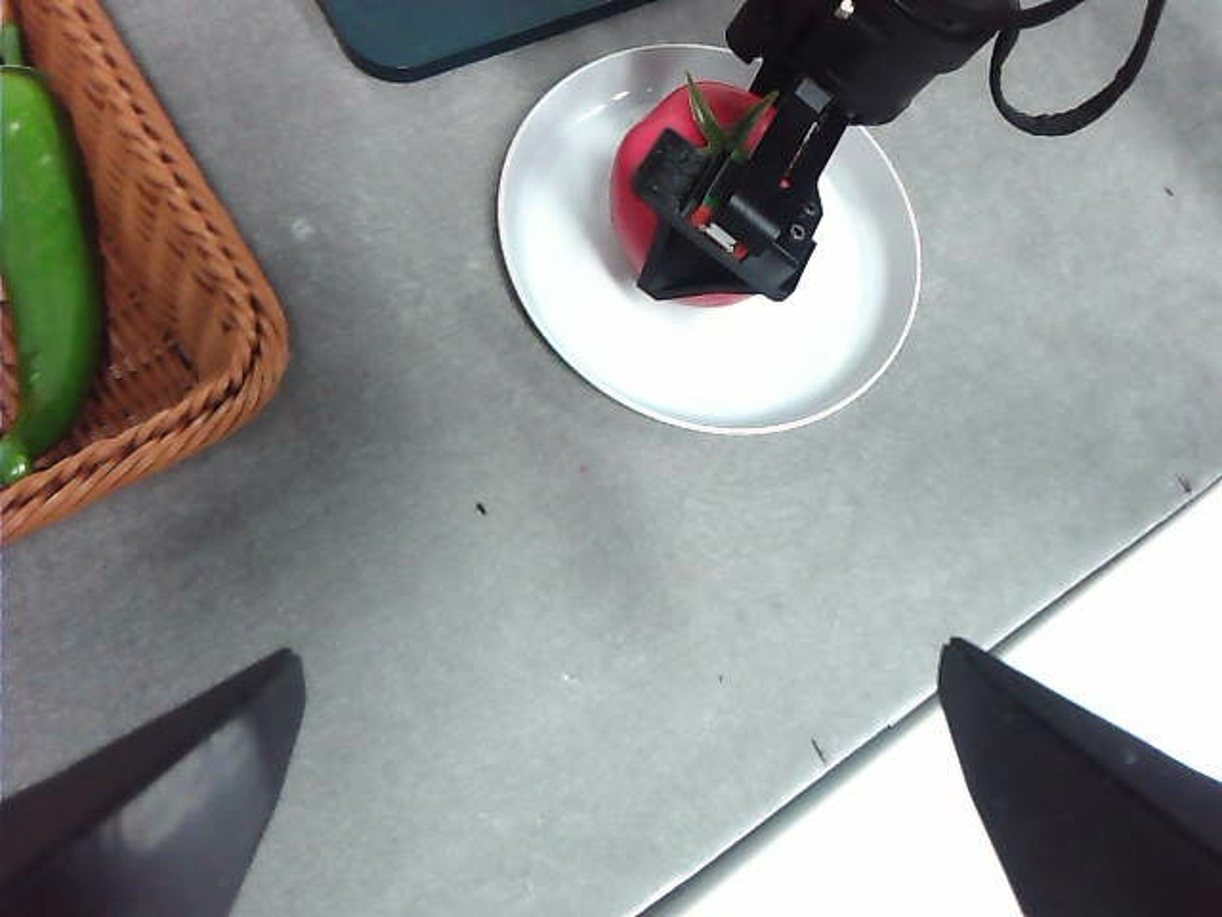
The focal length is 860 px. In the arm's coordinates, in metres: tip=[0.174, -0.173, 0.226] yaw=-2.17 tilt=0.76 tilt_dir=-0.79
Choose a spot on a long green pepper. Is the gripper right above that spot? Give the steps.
Long green pepper: at (48, 268)
Where the gripper would land: (530, 755)
Gap right in the image ≈ -0.172 m
Gap up in the image ≈ 0.154 m
Image right, in the arm's axes = (cos(yaw), sin(yaw)) = (cos(-2.17), sin(-2.17)) = (-0.564, -0.826)
Image up, in the arm's axes = (-sin(yaw), cos(yaw)) = (0.826, -0.564)
Move = gap right × image right + gap up × image up = -0.172 × (-0.564, -0.826) + 0.154 × (0.826, -0.564) = (0.224, 0.055) m
Goal = tip + move = (0.174, -0.173) + (0.224, 0.055) = (0.398, -0.118) m
Length of the move = √(0.224² + 0.055²) = 0.231 m
Lined up (within 0.02 m)? 0.231 ≥ 0.02, so no
